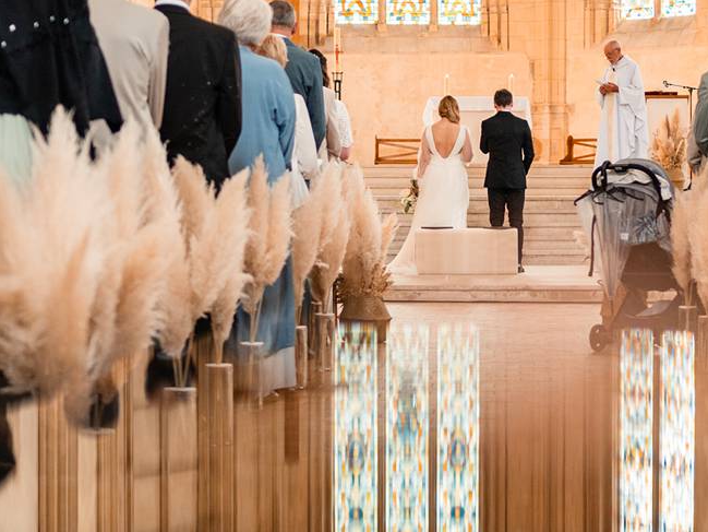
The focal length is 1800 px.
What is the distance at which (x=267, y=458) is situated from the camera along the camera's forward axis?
2.67 meters

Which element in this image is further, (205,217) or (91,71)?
(91,71)

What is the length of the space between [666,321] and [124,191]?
12.0 feet

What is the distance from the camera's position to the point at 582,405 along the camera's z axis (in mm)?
3527

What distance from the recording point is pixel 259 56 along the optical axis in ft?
20.8

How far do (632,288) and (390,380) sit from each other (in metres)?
3.40

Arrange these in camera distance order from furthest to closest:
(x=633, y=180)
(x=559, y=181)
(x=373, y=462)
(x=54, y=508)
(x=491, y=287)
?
(x=559, y=181)
(x=491, y=287)
(x=633, y=180)
(x=373, y=462)
(x=54, y=508)

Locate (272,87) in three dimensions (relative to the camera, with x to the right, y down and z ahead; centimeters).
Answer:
(-29, -62, 632)

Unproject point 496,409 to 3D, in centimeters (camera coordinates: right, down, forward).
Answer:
(28, 28, 349)

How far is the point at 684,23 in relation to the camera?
20442mm

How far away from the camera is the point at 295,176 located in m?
6.96

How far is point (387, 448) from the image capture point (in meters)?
2.86

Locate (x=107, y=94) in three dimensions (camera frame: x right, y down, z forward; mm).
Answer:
(-621, -433, 4587)

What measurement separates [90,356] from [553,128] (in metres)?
18.9

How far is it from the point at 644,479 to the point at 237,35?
4103 mm

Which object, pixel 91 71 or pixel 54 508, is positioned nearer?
pixel 54 508

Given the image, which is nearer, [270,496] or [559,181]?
[270,496]

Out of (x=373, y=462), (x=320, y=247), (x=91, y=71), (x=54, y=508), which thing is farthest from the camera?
(x=320, y=247)

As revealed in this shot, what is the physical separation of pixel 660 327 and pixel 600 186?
1.16m

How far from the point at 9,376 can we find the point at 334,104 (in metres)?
7.20

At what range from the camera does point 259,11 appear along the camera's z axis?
6.38 m

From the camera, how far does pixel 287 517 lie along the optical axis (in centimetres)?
219

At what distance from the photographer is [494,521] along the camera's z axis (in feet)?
7.12
